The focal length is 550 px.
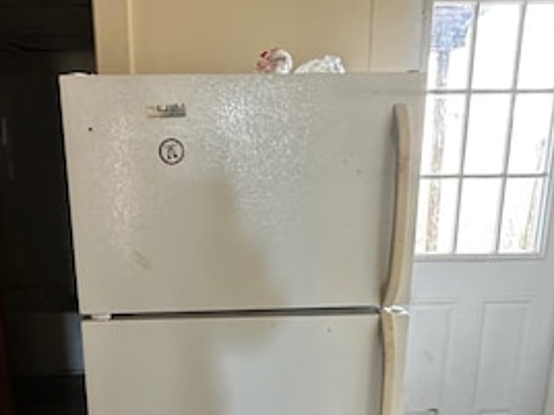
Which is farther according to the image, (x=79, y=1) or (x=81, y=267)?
(x=79, y=1)

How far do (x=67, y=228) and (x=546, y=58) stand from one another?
105 inches

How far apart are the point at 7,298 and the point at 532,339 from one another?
2.89 metres

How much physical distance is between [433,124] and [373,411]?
127cm

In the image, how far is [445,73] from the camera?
2.28m

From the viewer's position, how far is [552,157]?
2.33 meters

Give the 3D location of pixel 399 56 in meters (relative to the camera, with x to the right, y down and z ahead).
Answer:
(0.42, -0.52, 2.14)

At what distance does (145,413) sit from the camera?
1.27 metres

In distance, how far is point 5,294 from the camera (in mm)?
3250

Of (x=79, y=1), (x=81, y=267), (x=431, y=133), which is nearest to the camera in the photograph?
(x=81, y=267)

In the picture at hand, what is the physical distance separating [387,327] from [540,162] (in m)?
1.36

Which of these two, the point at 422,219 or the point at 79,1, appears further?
the point at 79,1

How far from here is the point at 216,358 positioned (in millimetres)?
1290

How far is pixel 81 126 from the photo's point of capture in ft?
3.93

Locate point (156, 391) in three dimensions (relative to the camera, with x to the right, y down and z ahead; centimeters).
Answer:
(-30, 45, 127)

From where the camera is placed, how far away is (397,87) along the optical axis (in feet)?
4.28

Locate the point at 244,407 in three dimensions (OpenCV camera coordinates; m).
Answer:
(-0.08, 0.50, 1.31)

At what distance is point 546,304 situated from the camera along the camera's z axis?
2.39 m

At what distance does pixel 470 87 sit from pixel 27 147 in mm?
2441

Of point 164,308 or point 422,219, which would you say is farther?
point 422,219

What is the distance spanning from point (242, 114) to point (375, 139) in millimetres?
302

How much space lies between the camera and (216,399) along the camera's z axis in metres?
1.30

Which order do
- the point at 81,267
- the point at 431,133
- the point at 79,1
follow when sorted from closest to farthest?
the point at 81,267 → the point at 431,133 → the point at 79,1
